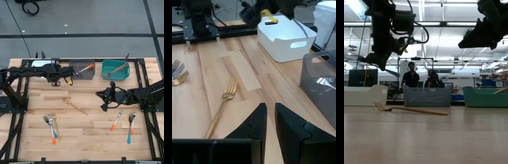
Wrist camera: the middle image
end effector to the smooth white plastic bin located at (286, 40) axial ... 34 cm.
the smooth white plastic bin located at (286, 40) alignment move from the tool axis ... 7 cm to the right; 2 cm up.
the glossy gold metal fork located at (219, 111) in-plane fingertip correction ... 9 cm to the left; 11 cm down.
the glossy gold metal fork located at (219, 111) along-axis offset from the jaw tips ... 18 cm.
